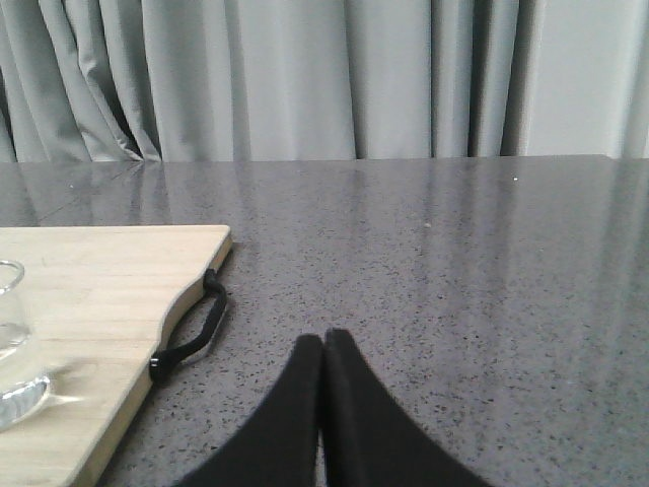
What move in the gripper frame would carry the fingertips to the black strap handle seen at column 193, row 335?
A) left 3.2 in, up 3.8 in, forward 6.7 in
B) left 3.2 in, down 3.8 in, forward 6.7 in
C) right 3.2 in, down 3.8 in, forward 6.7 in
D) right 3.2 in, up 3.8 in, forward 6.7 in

B

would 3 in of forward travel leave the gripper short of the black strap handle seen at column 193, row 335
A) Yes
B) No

A

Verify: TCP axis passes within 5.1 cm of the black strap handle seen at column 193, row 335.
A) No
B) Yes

A

